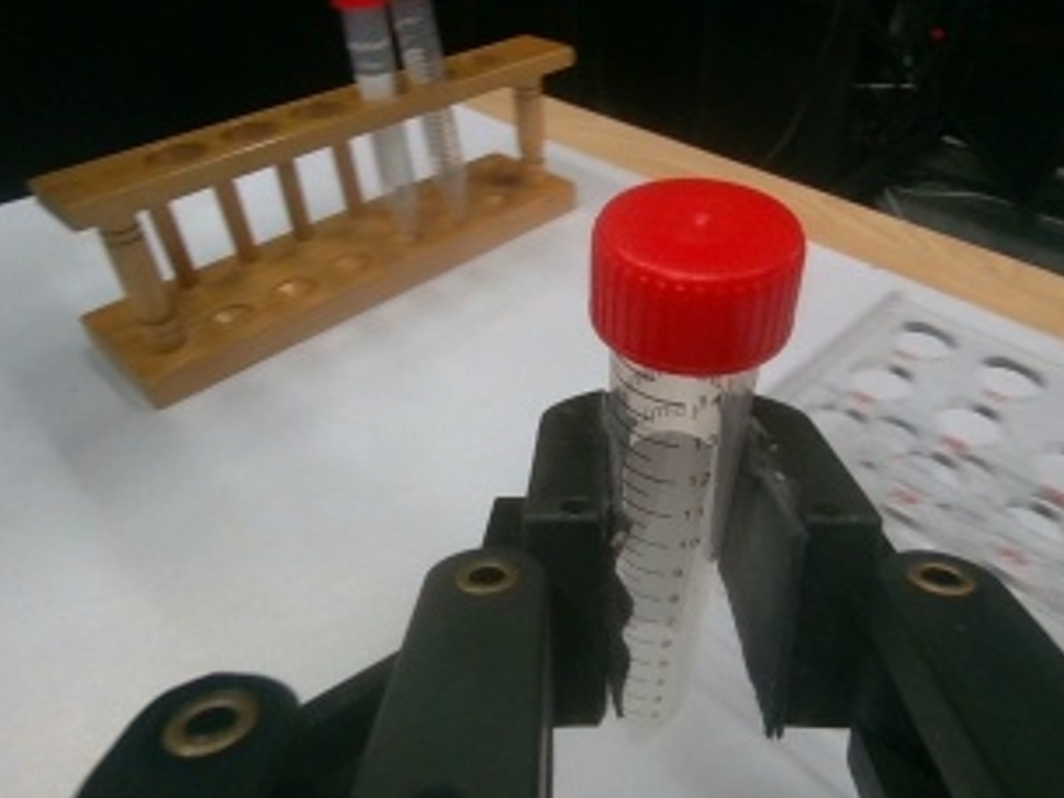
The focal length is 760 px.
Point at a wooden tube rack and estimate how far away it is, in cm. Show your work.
Position in the image: (211, 320)
Opposite edges: (296, 104), (357, 308)
Size in the image = √((357 - 296)² + (308 - 104)²) = 213 px
True size ≈ 8.8 cm
Distance from the camera = focal length · true size / size in the image = 760 · 8.8 / 213 = 31.4 cm
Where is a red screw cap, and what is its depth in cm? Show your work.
Position in the image: (701, 243)
Opposite edges: (593, 276), (799, 276)
Size in the image = 799 - 593 = 206 px
True size ≈ 1.6 cm
Distance from the camera = focal length · true size / size in the image = 760 · 1.6 / 206 = 5.9 cm
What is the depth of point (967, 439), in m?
0.184
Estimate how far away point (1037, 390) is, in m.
0.197
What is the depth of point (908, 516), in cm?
16.7
